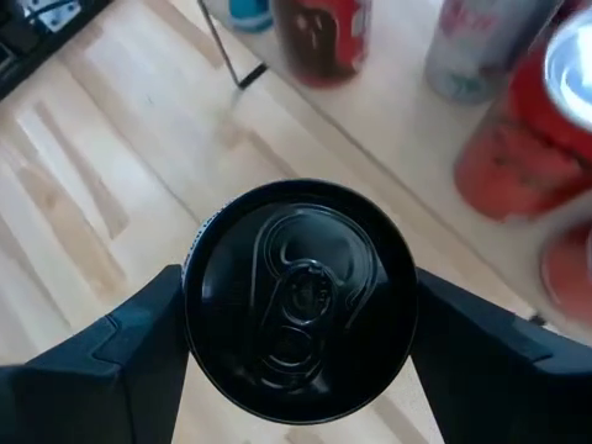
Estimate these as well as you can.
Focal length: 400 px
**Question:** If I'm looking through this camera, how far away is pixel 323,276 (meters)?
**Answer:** 0.094 m.

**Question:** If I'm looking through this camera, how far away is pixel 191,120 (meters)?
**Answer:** 0.484 m.

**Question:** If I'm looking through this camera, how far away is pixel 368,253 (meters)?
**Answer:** 0.097 m.

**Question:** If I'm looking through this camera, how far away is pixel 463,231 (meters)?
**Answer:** 0.272 m.

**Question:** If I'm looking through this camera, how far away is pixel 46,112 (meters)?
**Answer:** 0.517 m.

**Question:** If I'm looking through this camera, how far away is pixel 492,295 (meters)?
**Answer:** 0.397 m.

